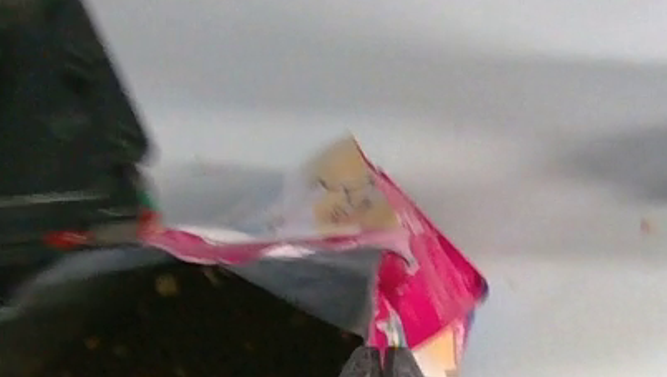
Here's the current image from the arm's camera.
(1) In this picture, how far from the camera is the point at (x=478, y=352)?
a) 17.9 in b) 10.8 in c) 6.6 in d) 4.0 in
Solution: a
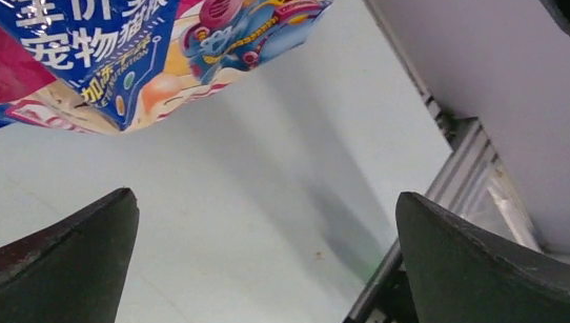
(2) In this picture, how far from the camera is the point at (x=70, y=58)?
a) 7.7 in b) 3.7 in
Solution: a
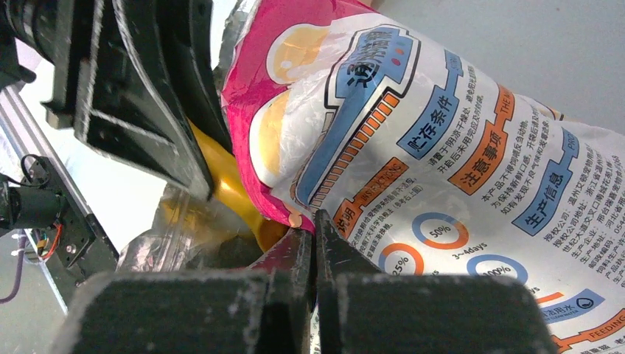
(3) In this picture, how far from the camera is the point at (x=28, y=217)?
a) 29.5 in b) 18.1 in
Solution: b
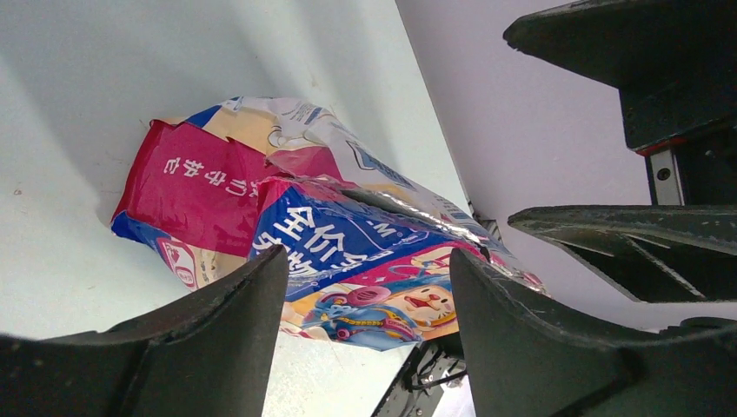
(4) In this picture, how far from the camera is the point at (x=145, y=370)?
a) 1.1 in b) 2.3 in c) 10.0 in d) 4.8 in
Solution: b
